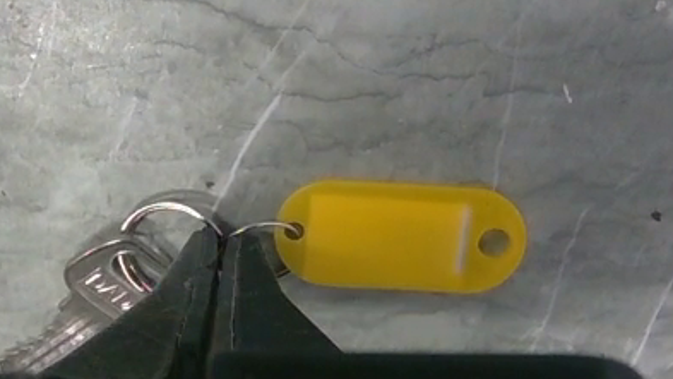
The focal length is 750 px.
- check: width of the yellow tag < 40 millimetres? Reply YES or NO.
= YES
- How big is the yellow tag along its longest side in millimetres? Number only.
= 49
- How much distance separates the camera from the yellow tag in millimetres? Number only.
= 145
